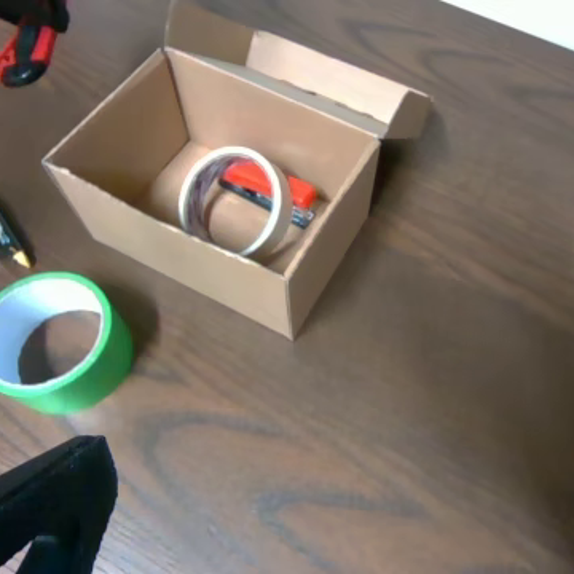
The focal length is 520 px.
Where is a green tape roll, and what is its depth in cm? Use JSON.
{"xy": [43, 295], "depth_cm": 37.0}
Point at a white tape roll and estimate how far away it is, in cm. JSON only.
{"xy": [276, 225], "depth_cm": 39.0}
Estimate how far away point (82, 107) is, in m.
0.50
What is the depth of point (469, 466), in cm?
36.6
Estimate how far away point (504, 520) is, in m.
0.35
